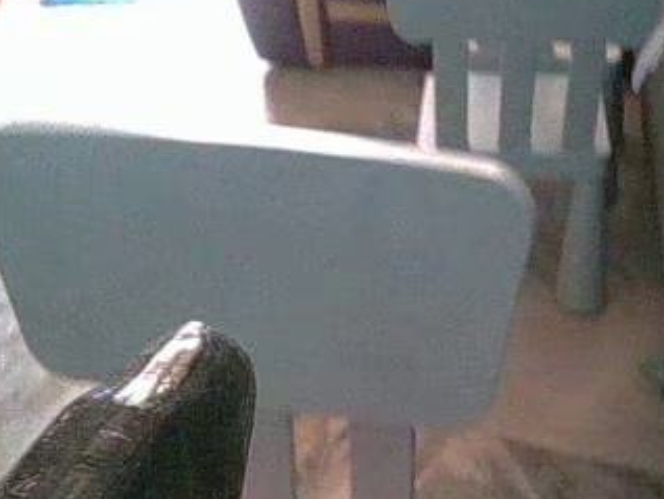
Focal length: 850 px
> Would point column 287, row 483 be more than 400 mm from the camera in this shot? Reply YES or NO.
YES
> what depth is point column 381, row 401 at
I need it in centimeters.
Close to 58.2 cm.
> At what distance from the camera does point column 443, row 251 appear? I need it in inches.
It's 20.7 in away.
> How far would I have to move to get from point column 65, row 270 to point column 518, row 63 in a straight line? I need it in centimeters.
75.0 cm or so.
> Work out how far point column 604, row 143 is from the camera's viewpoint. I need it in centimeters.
About 124.3 cm from the camera.
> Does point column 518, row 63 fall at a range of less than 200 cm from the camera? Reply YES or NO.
YES
